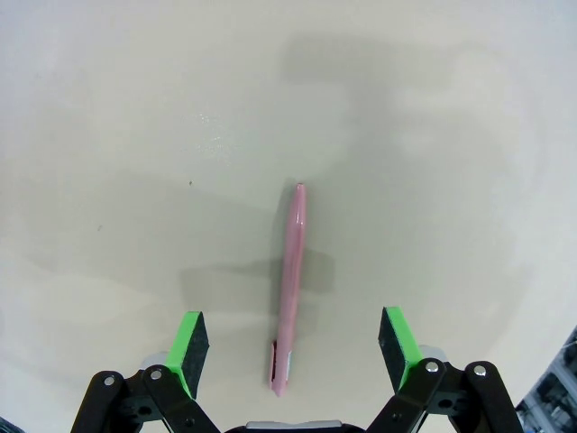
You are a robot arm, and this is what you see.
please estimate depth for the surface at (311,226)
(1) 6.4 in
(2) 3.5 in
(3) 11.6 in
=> (1)
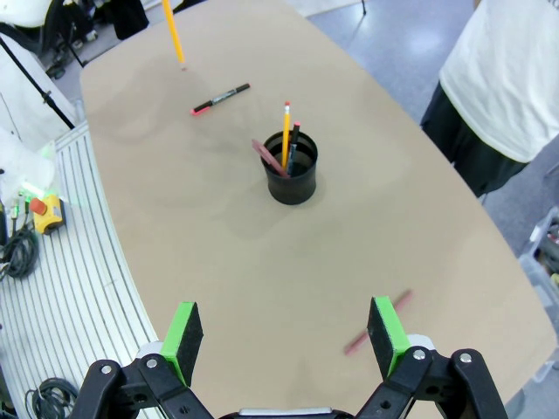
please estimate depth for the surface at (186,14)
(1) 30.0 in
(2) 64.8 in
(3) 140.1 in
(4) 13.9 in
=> (1)
